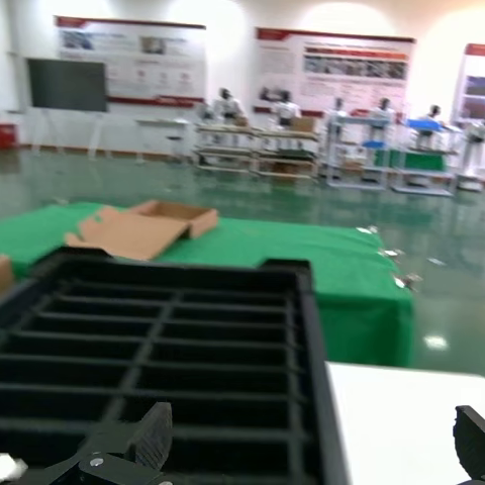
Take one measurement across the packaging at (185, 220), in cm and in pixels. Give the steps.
Actual span: about 28.4 cm
Edge pixels: (128, 211), (216, 225)
Apparent span = sqrt((216 - 128)^2 + (225 - 211)^2) = 89 px
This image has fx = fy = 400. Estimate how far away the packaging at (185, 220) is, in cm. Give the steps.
Depth = focal length * actual span / apparent span = 400 * 28.4 / 89 = 127.6 cm
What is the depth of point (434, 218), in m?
4.76
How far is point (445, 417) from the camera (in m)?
0.47
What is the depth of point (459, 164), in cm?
610.5
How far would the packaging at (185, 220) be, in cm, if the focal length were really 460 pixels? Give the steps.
Depth = focal length * actual span / apparent span = 460 * 28.4 / 89 = 146.8 cm
